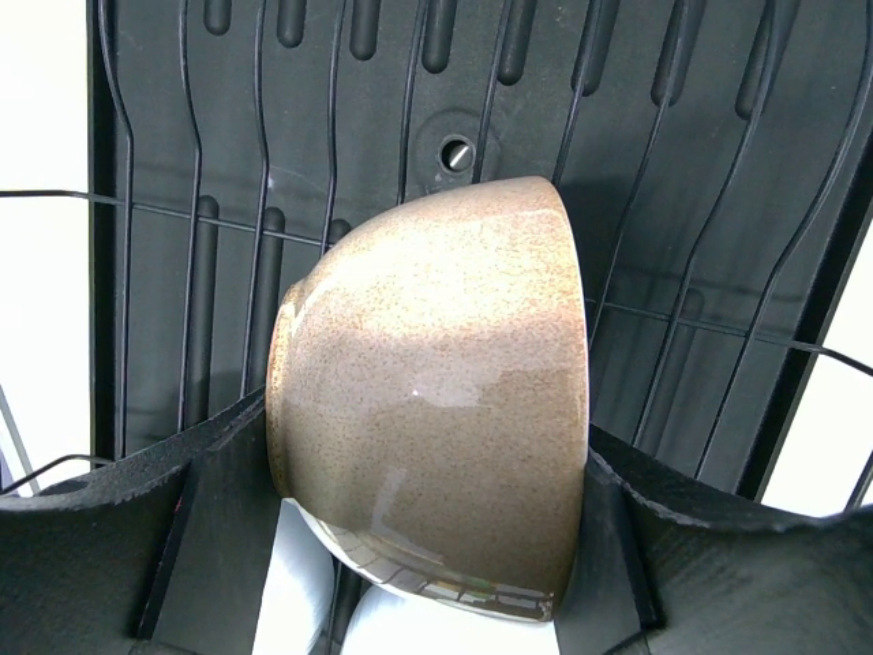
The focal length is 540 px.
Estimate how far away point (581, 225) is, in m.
0.215
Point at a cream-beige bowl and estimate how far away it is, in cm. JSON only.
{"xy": [428, 374], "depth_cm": 9.7}
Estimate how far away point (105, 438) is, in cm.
26.1
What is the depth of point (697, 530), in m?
0.055
